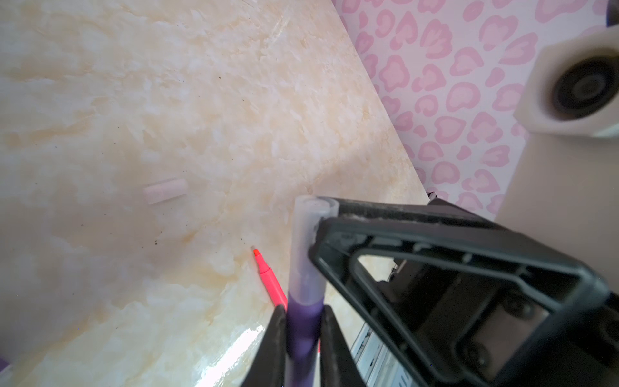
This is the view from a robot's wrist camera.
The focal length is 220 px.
Give me the depth of the spot at x=482, y=74. Reply in plain English. Answer: Roughly 51.9 centimeters.
What's the spatial distance between the spot at x=183, y=236 and the spot at x=185, y=69? Reply in plain English. Answer: Looks like 19.5 centimeters.
the depth at the spot at x=317, y=200? Reply in plain English. Answer: That's 7.8 centimeters.
In this image, is the spot at x=183, y=236 over 30 centimeters away from the camera? Yes or no? Answer: no
